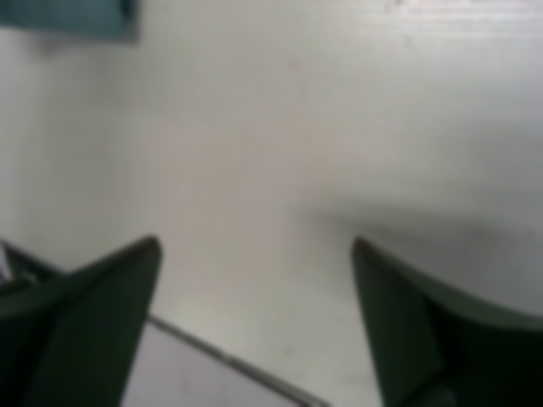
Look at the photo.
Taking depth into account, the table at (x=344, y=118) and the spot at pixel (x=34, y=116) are 41 centimetres apart.
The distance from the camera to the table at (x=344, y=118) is 25 centimetres.
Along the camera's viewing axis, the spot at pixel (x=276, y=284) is 32 centimetres out.
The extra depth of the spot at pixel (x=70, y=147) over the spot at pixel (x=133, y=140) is 6 centimetres.
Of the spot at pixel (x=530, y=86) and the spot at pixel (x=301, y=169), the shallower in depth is the spot at pixel (x=530, y=86).
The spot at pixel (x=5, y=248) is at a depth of 63 centimetres.
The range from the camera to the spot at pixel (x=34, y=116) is 45 centimetres.
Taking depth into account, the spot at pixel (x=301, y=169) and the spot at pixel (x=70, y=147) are 31 centimetres apart.
